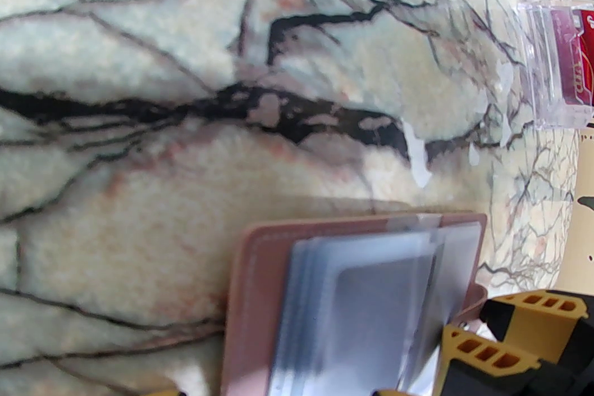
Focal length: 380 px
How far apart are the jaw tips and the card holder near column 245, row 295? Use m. 0.029 m
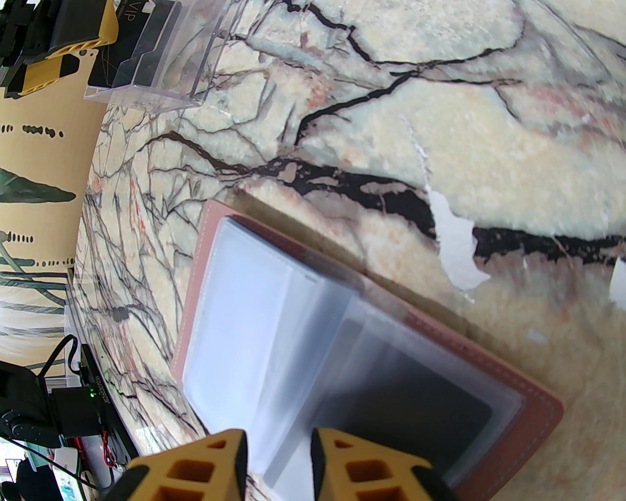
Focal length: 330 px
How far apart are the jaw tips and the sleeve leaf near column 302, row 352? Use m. 0.022 m
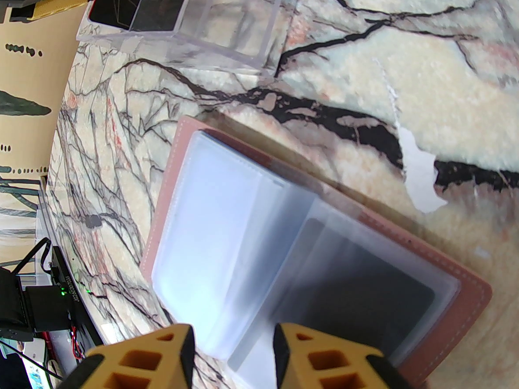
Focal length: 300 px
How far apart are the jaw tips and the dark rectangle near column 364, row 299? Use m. 0.041 m
